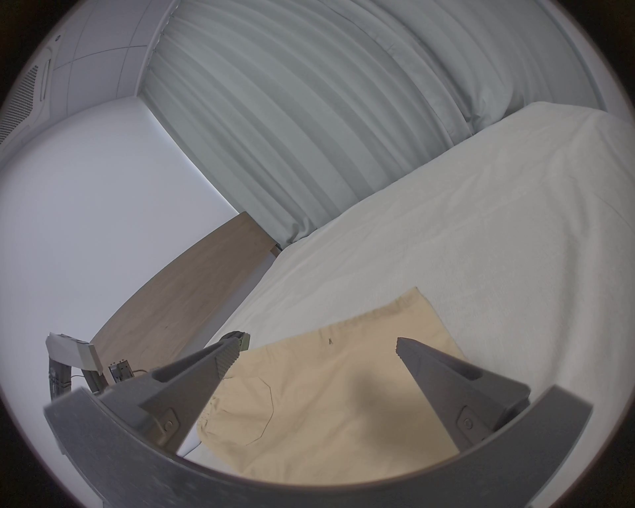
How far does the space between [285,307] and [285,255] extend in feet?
2.179

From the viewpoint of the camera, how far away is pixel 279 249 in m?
1.398

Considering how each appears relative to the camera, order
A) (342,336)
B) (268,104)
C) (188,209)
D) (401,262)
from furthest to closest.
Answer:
(188,209), (268,104), (401,262), (342,336)

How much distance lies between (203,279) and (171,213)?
563 mm

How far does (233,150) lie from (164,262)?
2.914 feet

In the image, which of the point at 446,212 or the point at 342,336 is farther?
the point at 446,212

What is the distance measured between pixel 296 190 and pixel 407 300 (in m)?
1.044

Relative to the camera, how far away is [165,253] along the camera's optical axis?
871 mm

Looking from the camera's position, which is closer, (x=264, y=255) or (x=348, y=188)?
(x=348, y=188)

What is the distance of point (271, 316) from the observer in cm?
53.0

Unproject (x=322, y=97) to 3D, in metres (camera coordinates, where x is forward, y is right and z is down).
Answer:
(0.694, 0.032, -0.814)

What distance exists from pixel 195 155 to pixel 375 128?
1.345 metres

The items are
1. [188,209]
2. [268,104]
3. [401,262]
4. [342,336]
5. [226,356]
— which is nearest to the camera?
[226,356]

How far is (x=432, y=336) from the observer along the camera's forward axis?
0.156 m

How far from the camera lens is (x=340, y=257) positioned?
0.532 metres

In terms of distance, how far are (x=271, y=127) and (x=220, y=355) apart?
44.86 inches

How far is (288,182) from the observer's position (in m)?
1.080

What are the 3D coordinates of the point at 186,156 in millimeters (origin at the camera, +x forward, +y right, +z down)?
(1161, -1157, -876)

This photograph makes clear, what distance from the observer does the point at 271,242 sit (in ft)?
4.475

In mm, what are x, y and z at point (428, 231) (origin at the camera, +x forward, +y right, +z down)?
(315, 233, -49)

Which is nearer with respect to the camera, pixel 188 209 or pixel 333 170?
pixel 333 170

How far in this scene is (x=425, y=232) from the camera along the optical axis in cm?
32.2

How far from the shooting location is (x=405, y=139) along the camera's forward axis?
2.332 feet
